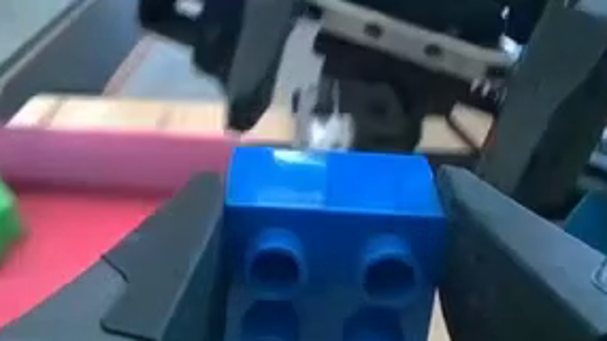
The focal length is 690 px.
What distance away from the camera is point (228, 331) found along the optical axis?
0.330ft

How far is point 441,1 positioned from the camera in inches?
8.68

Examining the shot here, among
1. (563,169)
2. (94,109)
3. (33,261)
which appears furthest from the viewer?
(94,109)

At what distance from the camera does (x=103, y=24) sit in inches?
126.27

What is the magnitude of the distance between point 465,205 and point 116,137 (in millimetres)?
502

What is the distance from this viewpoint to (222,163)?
0.558 metres

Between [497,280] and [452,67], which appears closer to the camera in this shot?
[497,280]

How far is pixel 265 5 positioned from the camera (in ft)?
0.606

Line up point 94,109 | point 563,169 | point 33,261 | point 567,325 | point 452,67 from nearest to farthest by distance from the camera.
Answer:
point 567,325, point 563,169, point 452,67, point 33,261, point 94,109

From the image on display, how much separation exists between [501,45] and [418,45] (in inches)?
1.07

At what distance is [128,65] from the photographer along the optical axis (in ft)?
9.158

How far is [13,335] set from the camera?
2.44 inches

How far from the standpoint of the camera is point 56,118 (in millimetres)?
712

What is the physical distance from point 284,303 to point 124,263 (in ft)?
0.105

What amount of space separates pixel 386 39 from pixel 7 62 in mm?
2948

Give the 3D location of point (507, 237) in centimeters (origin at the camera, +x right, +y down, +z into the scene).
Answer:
(2.3, 0.8, 8.2)

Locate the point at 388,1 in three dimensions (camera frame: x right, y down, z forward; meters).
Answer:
(0.028, -0.056, 0.224)

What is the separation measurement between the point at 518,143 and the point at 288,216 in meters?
0.095

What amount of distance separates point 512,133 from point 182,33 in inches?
4.76

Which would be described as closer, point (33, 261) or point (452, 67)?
point (452, 67)

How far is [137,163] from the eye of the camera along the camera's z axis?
56.6cm

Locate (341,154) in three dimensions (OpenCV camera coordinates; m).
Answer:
(0.006, -0.003, 0.108)

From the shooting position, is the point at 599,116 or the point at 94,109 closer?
the point at 599,116
